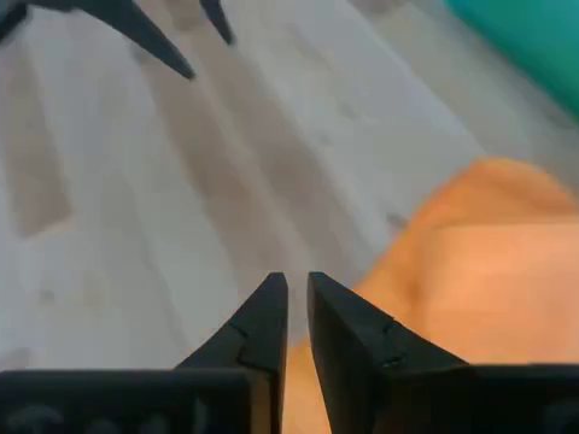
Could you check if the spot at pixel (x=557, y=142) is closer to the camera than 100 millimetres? No.
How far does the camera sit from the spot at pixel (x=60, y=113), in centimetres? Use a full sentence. The estimated depth of the spot at pixel (x=60, y=113) from the camera is 30.0 centimetres.
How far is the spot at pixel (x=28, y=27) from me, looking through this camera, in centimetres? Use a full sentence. The estimated depth of the spot at pixel (x=28, y=27) from the camera is 34.4 centimetres.
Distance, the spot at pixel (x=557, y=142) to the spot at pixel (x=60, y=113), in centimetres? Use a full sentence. A straight line from the spot at pixel (x=557, y=142) to the spot at pixel (x=60, y=113) would be 35.4 centimetres long.
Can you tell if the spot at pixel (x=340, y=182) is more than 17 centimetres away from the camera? Yes.
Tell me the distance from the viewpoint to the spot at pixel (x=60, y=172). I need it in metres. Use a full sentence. The spot at pixel (x=60, y=172) sits 0.277 metres from the camera.
